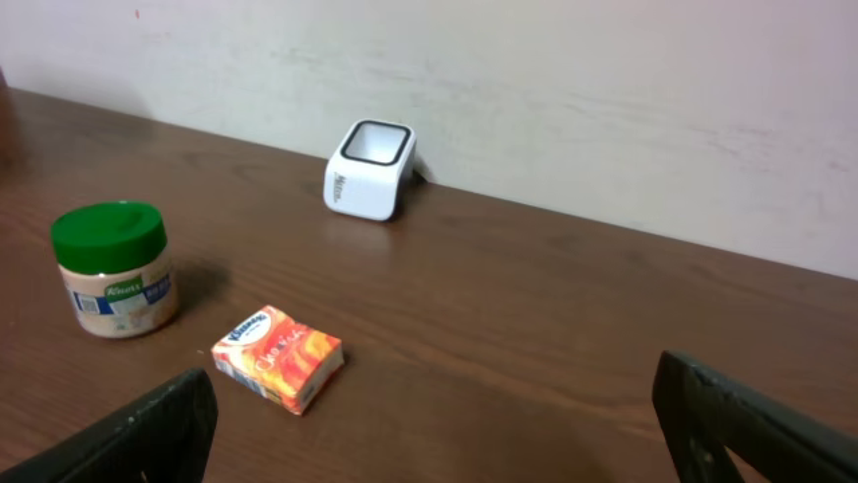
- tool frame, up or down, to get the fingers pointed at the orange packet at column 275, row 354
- For pointing at the orange packet at column 275, row 354, the required vertical shift in the end effector's frame is down.
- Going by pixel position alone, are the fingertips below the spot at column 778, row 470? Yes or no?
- No.
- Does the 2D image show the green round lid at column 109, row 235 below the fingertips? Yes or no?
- No.
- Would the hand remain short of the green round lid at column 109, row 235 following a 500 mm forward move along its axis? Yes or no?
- no
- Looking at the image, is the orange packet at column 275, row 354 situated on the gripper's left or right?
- Left!
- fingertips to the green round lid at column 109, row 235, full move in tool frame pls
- Move 21.2 cm to the left, 4.6 cm down and 19.0 cm forward.
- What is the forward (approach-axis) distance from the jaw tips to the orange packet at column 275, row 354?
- 15.4 cm forward.
